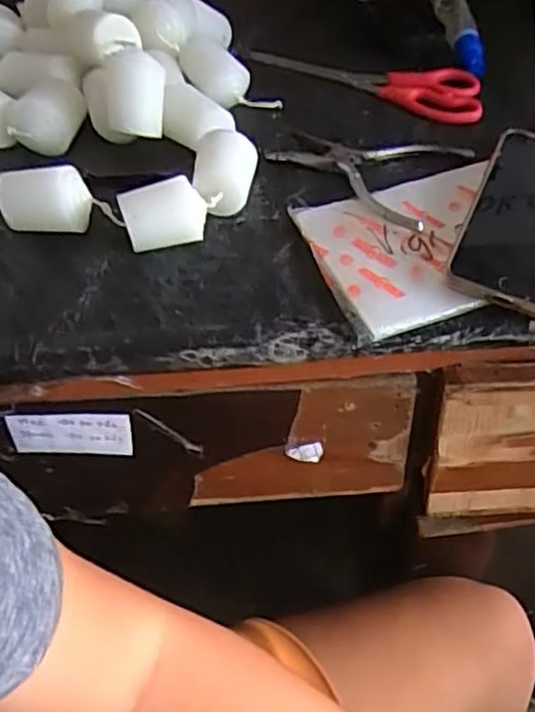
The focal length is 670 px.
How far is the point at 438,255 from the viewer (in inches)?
16.41

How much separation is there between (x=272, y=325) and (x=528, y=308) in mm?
151

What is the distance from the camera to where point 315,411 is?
42.5 centimetres

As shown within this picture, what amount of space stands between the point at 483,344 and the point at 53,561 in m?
0.260

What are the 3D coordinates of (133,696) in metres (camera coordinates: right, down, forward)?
(-0.066, 0.175, 0.344)

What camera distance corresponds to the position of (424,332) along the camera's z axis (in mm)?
384

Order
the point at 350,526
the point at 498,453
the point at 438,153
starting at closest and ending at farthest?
1. the point at 498,453
2. the point at 438,153
3. the point at 350,526

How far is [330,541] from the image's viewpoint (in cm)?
55.6

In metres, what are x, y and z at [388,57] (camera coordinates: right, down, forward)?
(0.106, -0.248, 0.578)

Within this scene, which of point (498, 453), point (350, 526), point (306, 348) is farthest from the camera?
point (350, 526)

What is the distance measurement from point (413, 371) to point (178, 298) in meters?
0.147

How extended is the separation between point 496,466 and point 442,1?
0.440 m

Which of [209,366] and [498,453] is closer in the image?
[209,366]

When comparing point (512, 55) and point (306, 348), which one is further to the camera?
point (512, 55)

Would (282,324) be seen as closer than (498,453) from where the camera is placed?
Yes

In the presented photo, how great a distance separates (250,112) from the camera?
533 millimetres

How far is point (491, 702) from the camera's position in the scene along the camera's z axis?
44.9 cm

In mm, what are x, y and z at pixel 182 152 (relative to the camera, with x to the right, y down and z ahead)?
(-54, -140, 501)

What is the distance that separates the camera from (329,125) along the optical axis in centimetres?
52.1

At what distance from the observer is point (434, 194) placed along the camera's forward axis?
456mm

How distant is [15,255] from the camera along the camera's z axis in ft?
1.448

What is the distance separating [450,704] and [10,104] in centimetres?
50.9

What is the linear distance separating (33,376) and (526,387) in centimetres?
28.4
